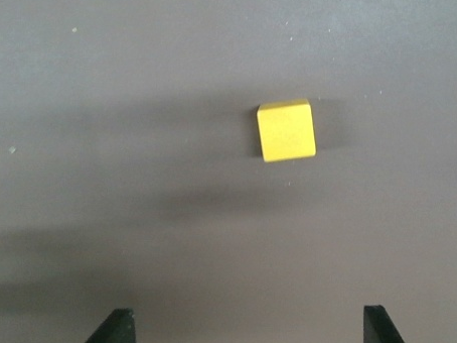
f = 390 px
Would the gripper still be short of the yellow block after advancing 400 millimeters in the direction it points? no
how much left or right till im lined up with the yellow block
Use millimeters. Just about 22 millimeters right.
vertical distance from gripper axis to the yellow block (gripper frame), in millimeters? That's 82 millimeters up, gripper frame.
